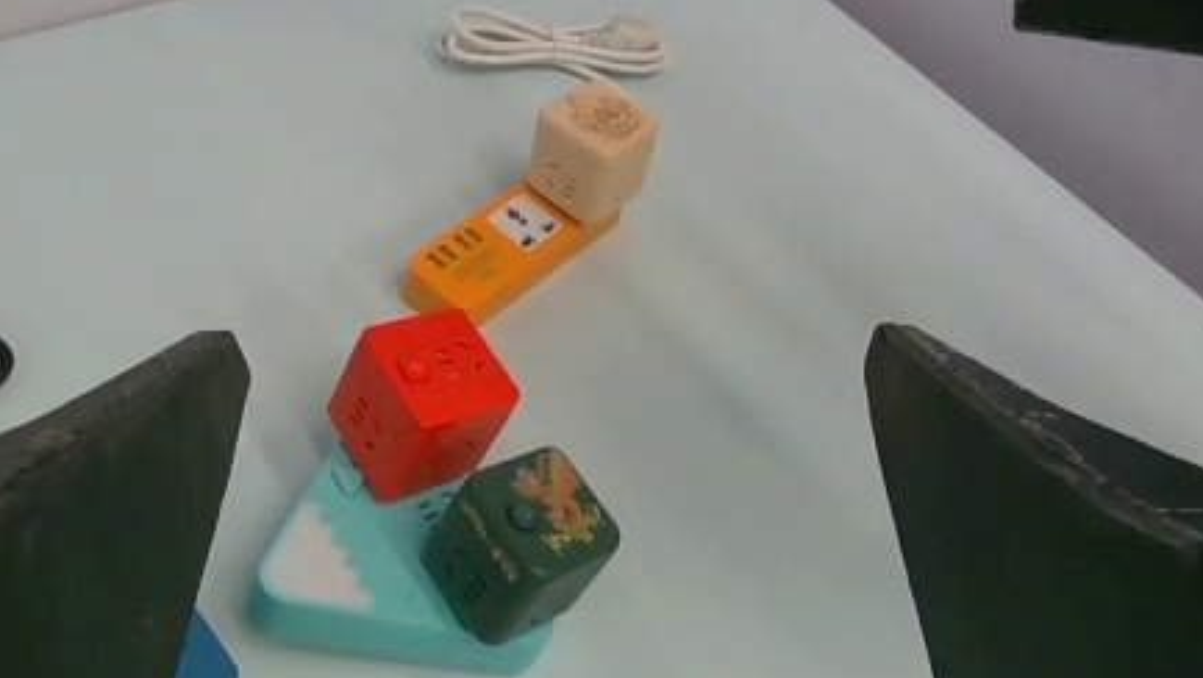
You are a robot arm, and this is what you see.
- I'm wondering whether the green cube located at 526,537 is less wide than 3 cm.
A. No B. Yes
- A
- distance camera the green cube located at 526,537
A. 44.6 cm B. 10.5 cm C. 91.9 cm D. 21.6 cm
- A
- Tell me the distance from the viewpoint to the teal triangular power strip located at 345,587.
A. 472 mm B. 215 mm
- A
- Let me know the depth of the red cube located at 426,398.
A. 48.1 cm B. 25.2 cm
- A
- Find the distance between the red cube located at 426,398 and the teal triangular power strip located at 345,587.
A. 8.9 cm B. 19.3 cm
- A
